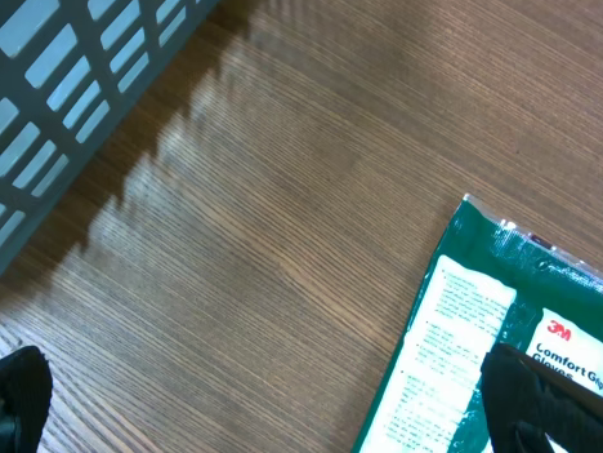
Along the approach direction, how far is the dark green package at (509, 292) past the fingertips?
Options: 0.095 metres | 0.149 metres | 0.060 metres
0.149 metres
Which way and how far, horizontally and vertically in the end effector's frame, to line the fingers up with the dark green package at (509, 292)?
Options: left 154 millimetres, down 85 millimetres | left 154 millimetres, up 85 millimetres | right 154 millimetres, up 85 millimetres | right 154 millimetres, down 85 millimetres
right 154 millimetres, down 85 millimetres
